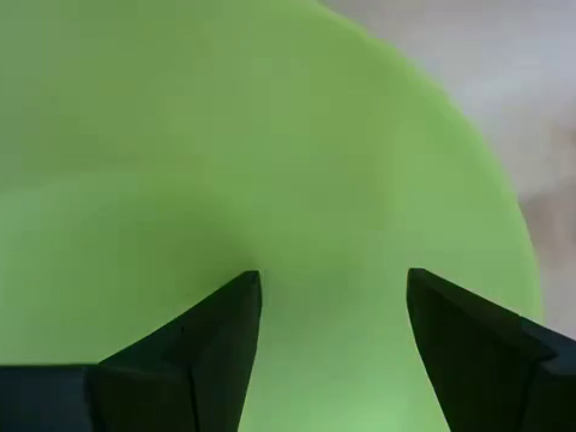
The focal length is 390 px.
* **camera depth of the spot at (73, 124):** 4 inches.
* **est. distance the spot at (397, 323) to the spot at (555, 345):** 3 inches.
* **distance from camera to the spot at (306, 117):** 4 inches.
